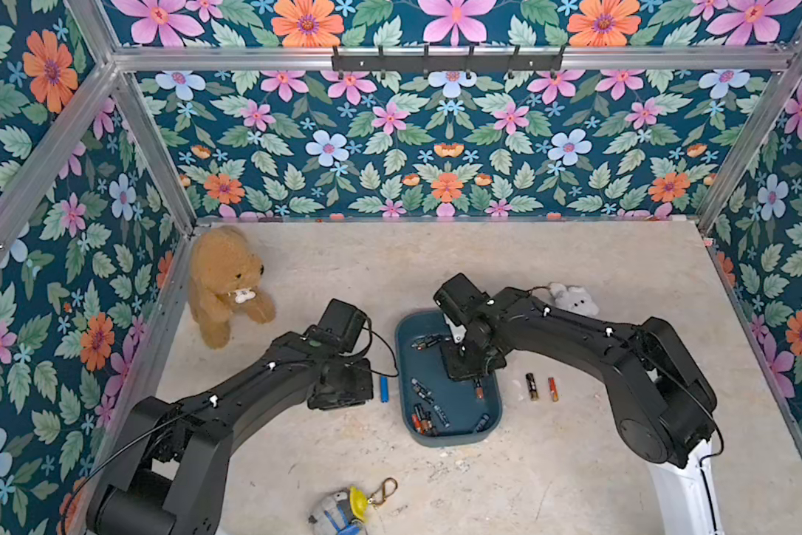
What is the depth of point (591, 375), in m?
0.621
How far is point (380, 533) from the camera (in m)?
0.820
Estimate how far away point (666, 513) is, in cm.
62.9
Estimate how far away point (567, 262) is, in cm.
115.5
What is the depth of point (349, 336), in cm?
75.9
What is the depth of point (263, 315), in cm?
104.4
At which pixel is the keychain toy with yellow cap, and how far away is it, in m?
(337, 516), 0.786 m
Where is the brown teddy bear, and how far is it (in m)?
(225, 273), 0.911 m
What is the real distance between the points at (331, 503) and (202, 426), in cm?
37.9
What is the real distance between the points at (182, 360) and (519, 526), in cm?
66.1
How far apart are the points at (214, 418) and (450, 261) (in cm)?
73.0
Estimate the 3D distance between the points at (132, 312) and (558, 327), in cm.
84.4
